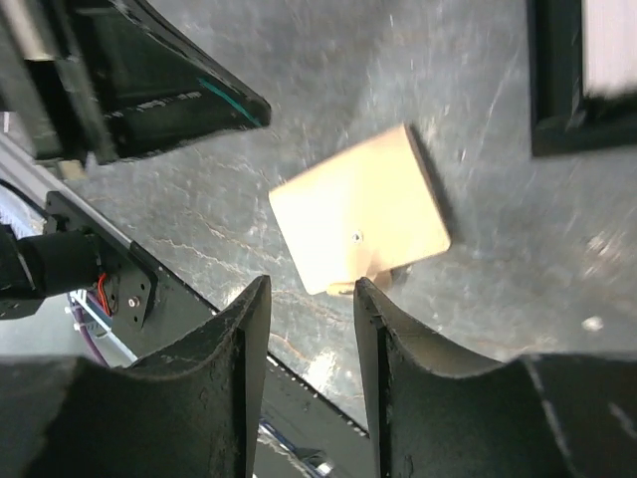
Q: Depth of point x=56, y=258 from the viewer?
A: Looks like 0.369 meters.
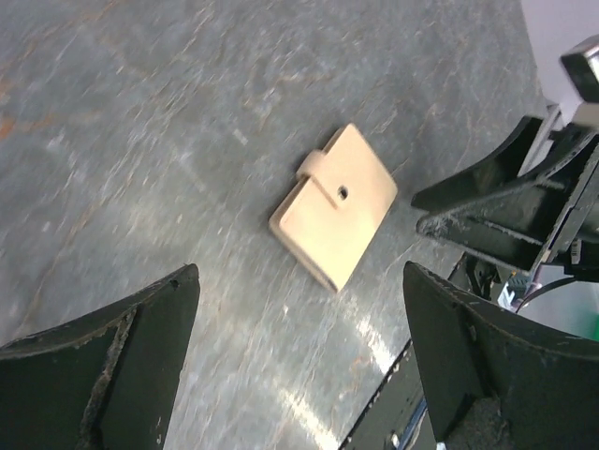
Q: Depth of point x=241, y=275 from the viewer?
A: Looks like 0.234 meters.
